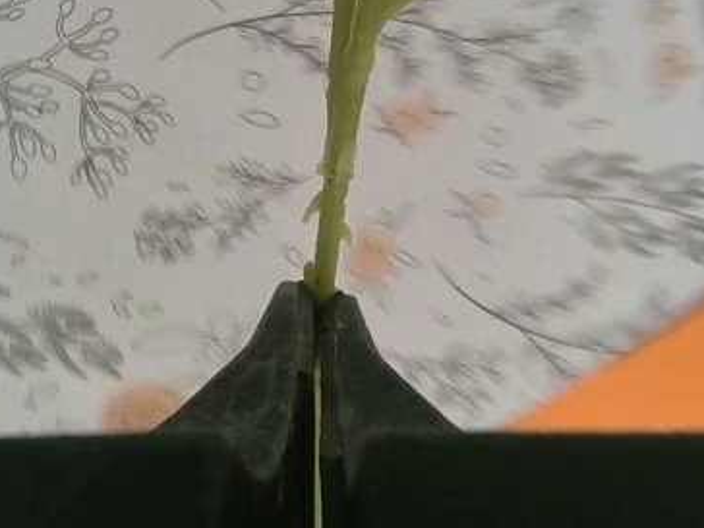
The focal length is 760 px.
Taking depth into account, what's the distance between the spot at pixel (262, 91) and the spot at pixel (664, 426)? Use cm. 20.7
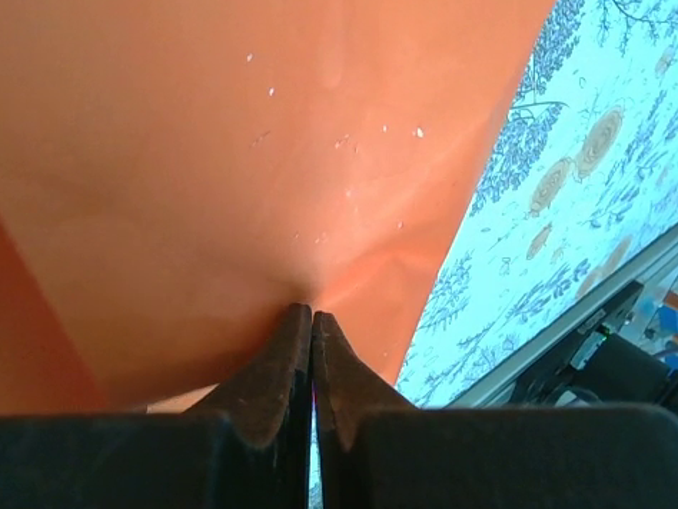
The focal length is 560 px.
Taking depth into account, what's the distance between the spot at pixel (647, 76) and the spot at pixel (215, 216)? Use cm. 24.4
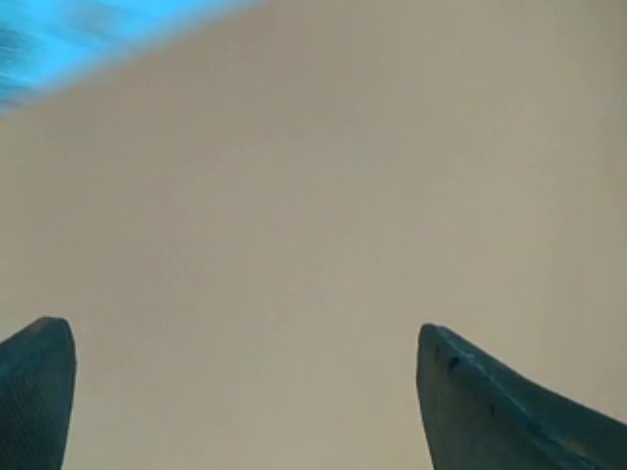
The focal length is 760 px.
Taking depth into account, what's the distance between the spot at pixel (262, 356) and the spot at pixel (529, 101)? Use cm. 15.9
